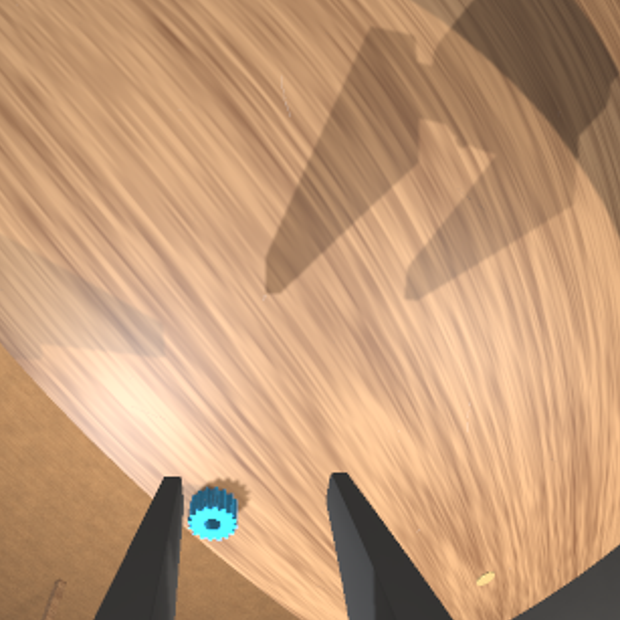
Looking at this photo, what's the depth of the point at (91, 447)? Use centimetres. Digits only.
107.5
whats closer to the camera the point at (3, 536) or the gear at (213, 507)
gear at (213, 507)
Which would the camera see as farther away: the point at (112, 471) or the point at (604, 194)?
point at (112, 471)
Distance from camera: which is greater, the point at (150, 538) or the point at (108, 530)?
point at (108, 530)
